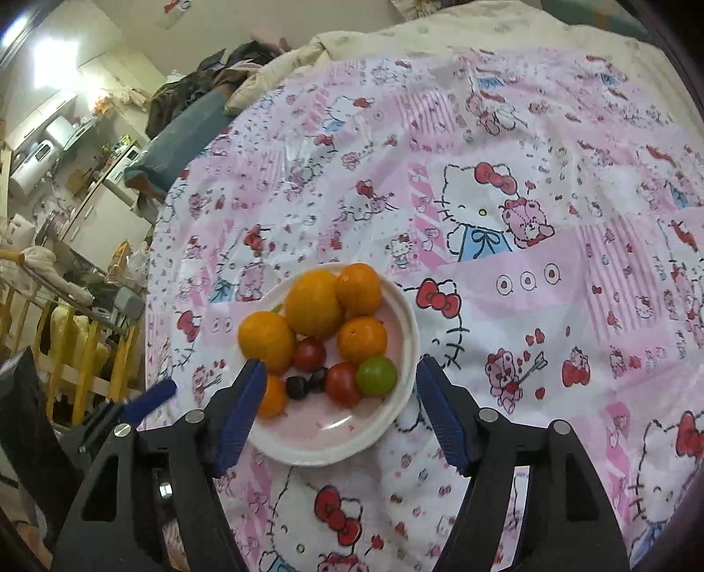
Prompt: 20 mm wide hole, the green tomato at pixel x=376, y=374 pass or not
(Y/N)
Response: N

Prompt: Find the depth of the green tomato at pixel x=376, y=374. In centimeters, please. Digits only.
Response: 19.8

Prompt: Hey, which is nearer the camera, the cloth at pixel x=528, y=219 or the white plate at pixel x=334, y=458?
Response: white plate

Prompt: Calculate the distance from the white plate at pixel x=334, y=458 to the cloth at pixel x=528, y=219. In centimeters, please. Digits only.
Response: 26.7

